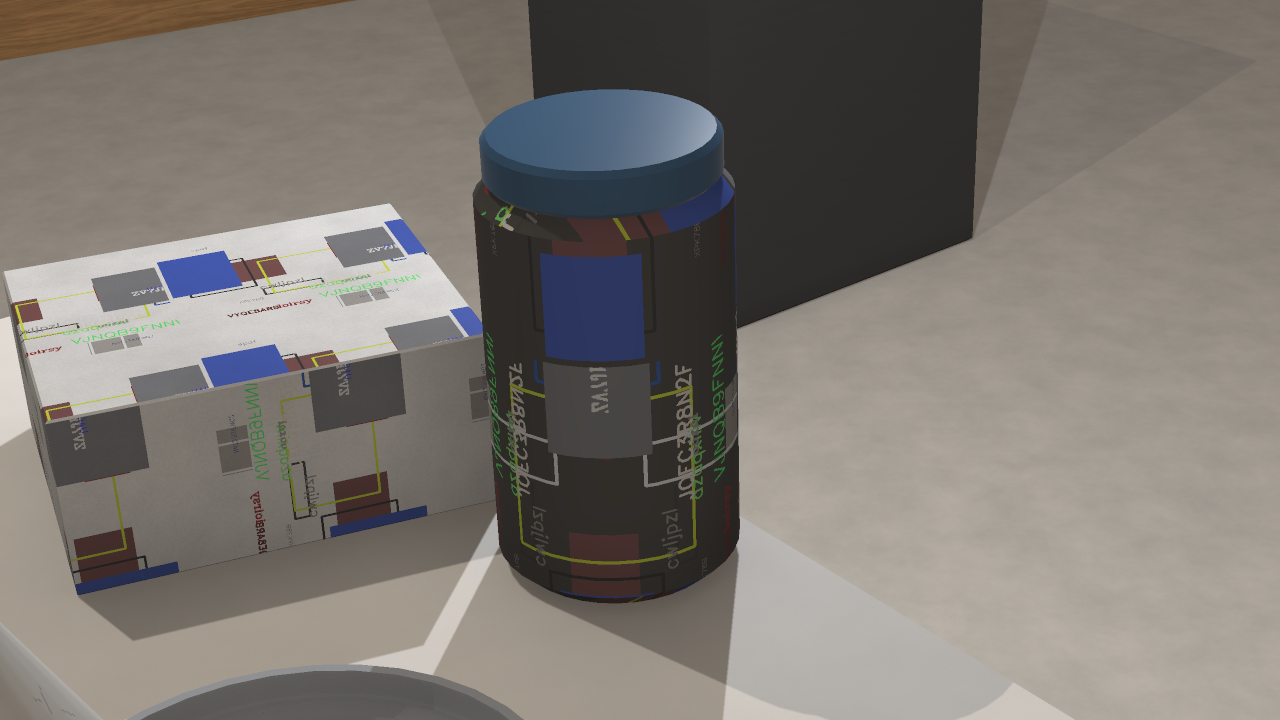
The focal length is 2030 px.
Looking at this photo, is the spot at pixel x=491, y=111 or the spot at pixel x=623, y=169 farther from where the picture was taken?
The spot at pixel x=491, y=111.
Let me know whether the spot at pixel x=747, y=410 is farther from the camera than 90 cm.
Yep.
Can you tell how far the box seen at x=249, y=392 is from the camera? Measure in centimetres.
Approximately 66.1 cm.
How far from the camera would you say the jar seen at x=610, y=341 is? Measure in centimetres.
Approximately 60.5 cm.
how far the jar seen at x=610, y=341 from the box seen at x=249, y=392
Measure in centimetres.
Approximately 13.2 cm.
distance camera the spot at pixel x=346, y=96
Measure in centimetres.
Approximately 307.9 cm.
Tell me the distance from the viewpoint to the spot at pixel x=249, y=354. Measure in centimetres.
Approximately 67.7 cm.
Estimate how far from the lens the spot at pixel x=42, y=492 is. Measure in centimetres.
Approximately 73.1 cm.
